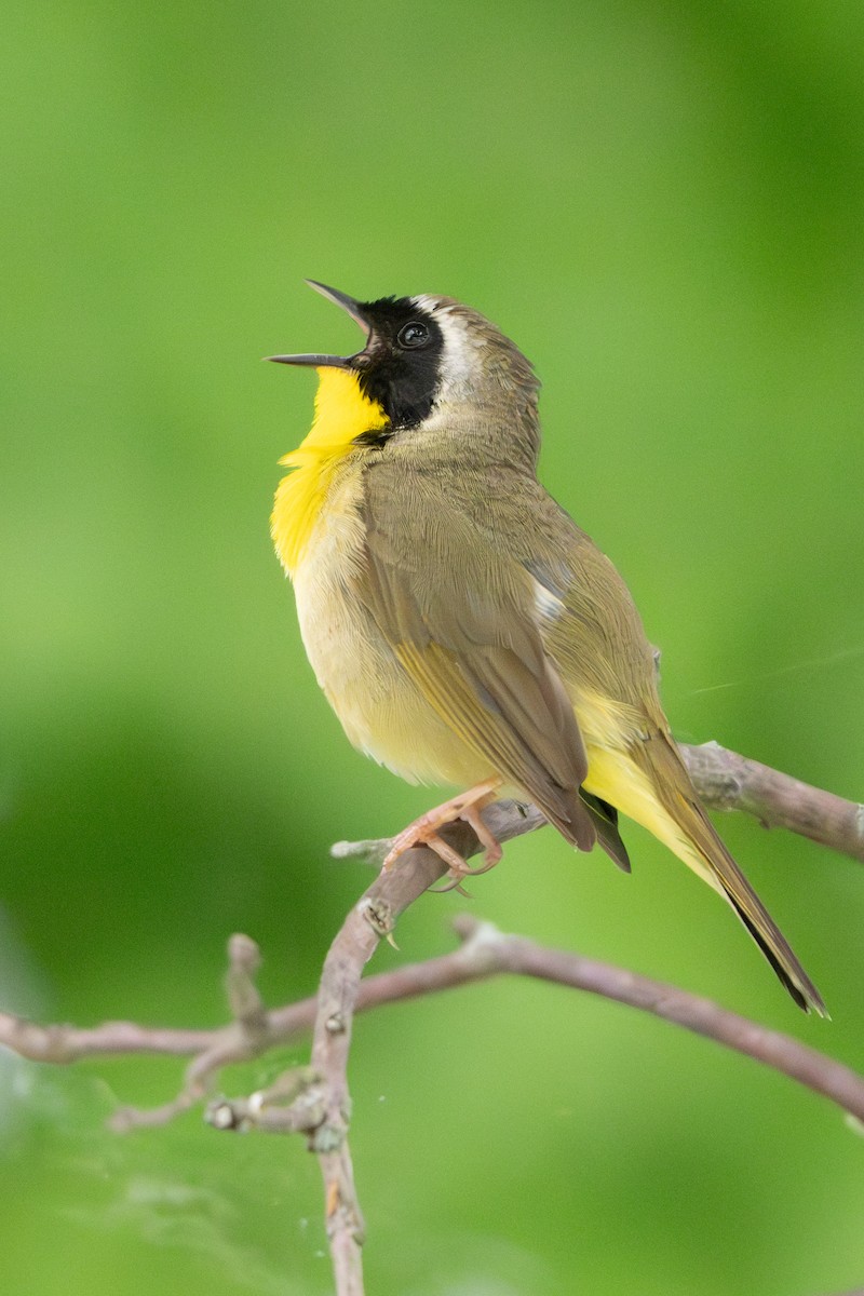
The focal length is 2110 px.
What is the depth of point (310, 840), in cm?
29.9
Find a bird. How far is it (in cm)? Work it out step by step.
Location: (480, 607)
Opposite edges: (309, 280), (817, 1011)
Span in pixels = √((817 - 309)² + (1011 - 280)²) = 890 px
Physical span ≈ 11.9 cm
Distance = focal length · physical span / span in pixels = 2110 · 11.9 / 890 = 28.2 cm
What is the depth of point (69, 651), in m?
0.314
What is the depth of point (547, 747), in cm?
26.5
